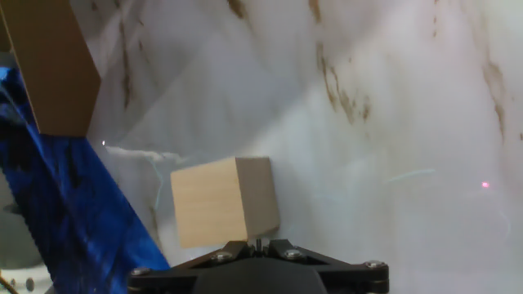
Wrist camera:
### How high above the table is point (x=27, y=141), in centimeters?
4.0

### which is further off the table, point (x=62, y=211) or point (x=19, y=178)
point (x=19, y=178)

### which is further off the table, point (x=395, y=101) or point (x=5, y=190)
point (x=5, y=190)

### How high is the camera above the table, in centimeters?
28.4

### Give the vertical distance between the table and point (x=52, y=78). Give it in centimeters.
5.4

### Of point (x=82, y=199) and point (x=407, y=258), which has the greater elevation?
point (x=82, y=199)

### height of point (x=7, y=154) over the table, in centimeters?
5.6

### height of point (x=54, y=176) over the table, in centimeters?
4.0

